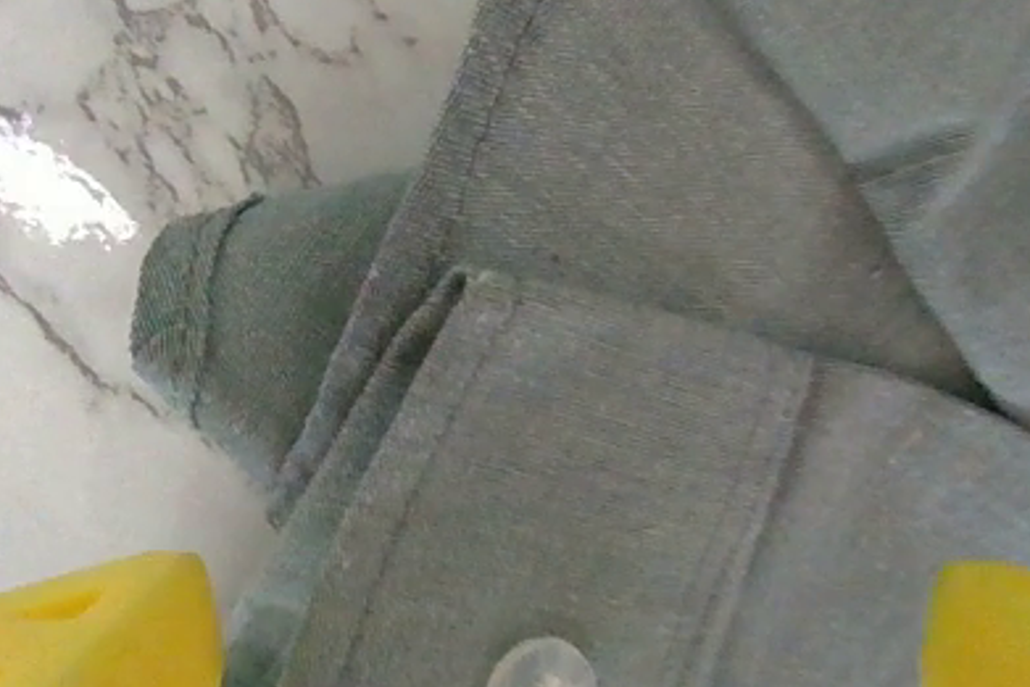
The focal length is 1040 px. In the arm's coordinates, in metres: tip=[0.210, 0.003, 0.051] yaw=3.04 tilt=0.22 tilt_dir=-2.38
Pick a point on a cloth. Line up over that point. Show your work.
Cloth: at (907, 198)
Where the gripper would land: (546, 500)
Gap right in the image ~ 0.046 m
Gap up in the image ~ 0.029 m
Image right, in the arm's axes = (cos(yaw), sin(yaw)) = (cos(3.04), sin(3.04)) = (-0.995, 0.101)
Image up, in the arm's axes = (-sin(yaw), cos(yaw)) = (-0.101, -0.995)
Move = gap right * image right + gap up * image up = 0.046 * (-0.995, 0.101) + 0.029 * (-0.101, -0.995) = (-0.049, -0.024) m
Target = tip + move = (0.210, 0.003) + (-0.049, -0.024) = (0.161, -0.021) m
Length of the move = sqrt((-0.049)**2 + (-0.024)**2) = 0.055 m
Lined up to begin with (within 0.02 m)? 0.055 >= 0.02, so no
